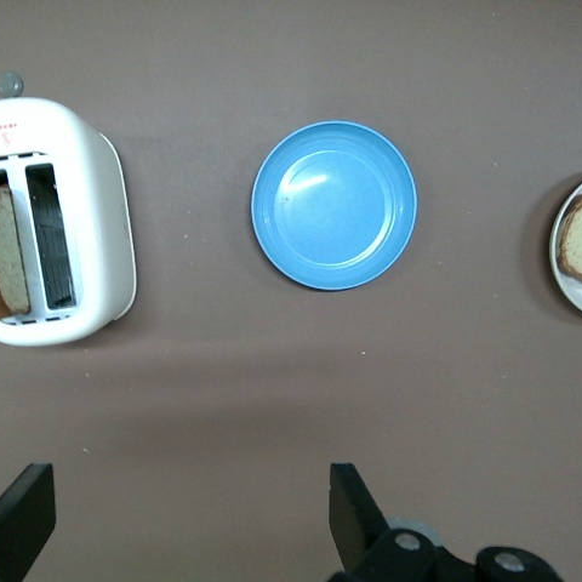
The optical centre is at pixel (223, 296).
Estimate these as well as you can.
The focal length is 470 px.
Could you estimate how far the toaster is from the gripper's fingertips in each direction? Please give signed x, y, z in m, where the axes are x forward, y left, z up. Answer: 0.242, 0.163, 0.194
